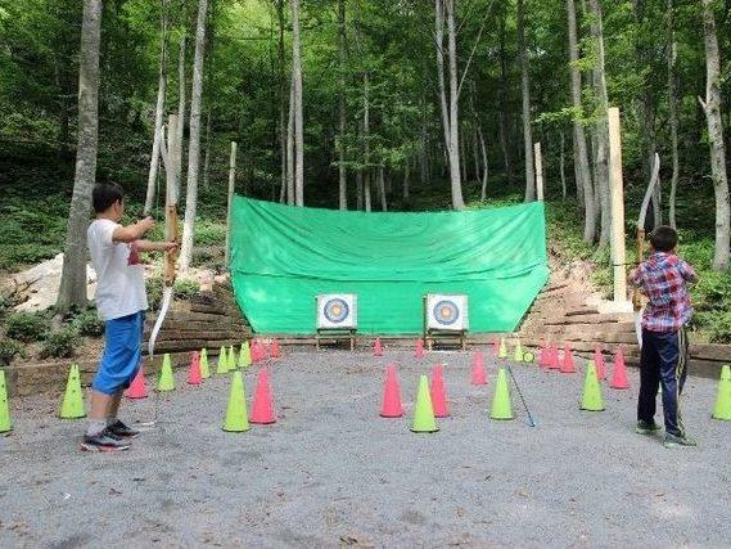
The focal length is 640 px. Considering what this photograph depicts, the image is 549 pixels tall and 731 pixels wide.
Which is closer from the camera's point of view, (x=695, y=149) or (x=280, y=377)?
(x=280, y=377)

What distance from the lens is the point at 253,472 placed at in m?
3.79

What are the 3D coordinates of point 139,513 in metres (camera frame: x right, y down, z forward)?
(-1.06, 1.12, 3.01)

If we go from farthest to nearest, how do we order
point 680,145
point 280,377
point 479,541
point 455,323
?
point 680,145
point 455,323
point 280,377
point 479,541

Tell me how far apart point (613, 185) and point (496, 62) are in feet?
83.5

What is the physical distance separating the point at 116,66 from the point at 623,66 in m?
19.3

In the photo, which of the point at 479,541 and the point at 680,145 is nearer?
the point at 479,541

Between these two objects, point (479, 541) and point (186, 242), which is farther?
point (186, 242)

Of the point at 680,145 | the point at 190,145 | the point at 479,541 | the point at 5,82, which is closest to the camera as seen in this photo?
the point at 479,541

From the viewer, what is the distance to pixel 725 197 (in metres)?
10.8

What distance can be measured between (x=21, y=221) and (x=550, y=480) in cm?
1710

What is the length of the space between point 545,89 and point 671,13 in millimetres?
17304

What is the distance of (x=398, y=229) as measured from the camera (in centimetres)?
1498

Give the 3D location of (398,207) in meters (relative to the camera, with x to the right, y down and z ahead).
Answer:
(1.54, -3.09, 29.47)

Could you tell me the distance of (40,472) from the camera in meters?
3.73

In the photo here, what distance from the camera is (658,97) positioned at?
20.0 m

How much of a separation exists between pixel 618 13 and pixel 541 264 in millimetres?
6437

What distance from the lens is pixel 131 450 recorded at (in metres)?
4.27

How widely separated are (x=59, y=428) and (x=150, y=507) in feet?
7.90

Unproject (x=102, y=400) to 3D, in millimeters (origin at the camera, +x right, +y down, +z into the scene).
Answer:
(-1749, 836, 4251)

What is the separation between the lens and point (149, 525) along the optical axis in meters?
2.86

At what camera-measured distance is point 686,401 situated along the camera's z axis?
657 cm

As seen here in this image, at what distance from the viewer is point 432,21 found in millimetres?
27699
